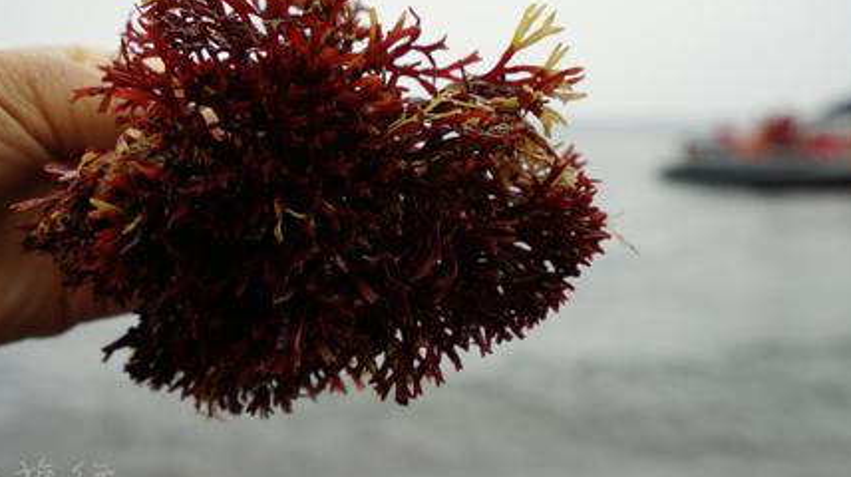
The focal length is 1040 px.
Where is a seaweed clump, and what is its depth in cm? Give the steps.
Pixel: (317, 191)
Edges: (22, 203), (603, 215)
Size in the image = √((603 − 22)² + (215 − 203)²) = 581 px
Actual size ≈ 12.5 cm
Depth = focal length × actual size ÷ size in the image = 1040 × 12.5 ÷ 581 = 22.4 cm
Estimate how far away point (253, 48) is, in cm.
21.8
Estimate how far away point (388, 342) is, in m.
0.23
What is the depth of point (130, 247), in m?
0.22
